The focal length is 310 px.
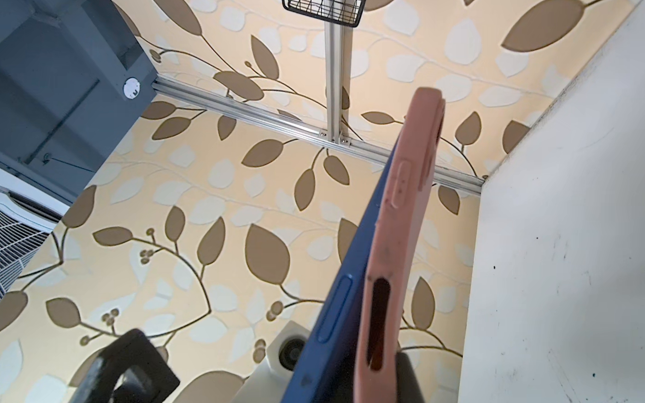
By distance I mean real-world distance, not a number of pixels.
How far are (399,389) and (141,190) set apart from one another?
35.87 inches

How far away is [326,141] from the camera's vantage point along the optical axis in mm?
873

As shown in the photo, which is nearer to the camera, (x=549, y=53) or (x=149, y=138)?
(x=549, y=53)

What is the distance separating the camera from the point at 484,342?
513 mm

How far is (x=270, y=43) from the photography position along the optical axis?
688 mm

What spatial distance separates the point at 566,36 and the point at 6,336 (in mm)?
1143

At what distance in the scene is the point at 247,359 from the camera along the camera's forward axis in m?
0.689

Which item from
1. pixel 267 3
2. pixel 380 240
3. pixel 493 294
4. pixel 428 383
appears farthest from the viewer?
pixel 428 383

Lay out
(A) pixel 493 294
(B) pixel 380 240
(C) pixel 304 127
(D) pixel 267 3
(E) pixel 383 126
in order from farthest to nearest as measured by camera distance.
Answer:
(C) pixel 304 127
(E) pixel 383 126
(D) pixel 267 3
(A) pixel 493 294
(B) pixel 380 240

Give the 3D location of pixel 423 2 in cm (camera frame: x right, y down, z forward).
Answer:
(16.4, -30.1, 47.4)

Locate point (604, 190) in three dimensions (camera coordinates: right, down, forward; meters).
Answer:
(0.326, -0.011, 0.308)

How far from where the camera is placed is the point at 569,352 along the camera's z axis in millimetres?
305

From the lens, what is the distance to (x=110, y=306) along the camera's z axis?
74.8 centimetres

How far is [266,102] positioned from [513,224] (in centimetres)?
68.1

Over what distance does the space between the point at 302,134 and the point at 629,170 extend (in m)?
0.732

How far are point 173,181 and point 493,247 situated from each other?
780mm

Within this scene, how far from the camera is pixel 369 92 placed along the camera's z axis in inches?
27.13

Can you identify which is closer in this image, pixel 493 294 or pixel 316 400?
pixel 316 400

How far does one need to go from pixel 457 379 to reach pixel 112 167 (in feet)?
3.141

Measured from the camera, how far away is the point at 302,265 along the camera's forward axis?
0.761 meters

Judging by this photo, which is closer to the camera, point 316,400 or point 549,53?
point 316,400

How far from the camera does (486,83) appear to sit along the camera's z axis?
54.4 cm

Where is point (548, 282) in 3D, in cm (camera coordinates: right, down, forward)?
(30.4, 10.3, 37.5)
